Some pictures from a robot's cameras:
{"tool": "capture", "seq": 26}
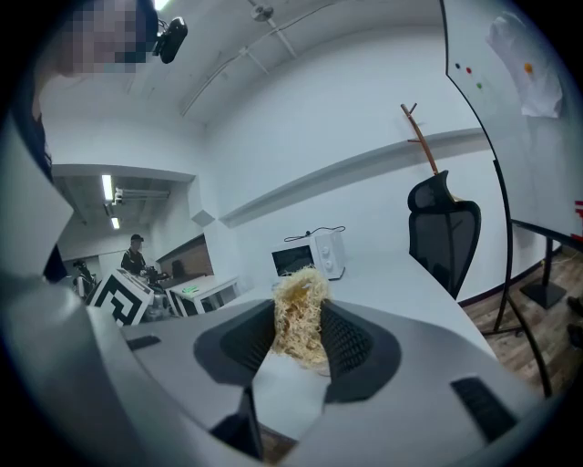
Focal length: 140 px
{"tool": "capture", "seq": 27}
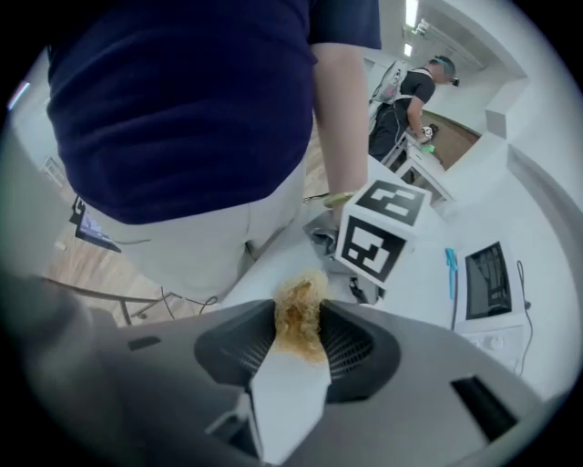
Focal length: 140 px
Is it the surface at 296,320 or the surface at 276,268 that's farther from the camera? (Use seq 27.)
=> It would be the surface at 276,268.
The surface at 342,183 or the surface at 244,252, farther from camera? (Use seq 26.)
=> The surface at 244,252, I'd say.
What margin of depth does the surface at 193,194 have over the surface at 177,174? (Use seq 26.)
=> 246mm farther.
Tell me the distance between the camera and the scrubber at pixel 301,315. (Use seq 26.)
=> The scrubber at pixel 301,315 sits about 98mm away.
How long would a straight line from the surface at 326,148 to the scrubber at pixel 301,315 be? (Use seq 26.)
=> About 1149mm.
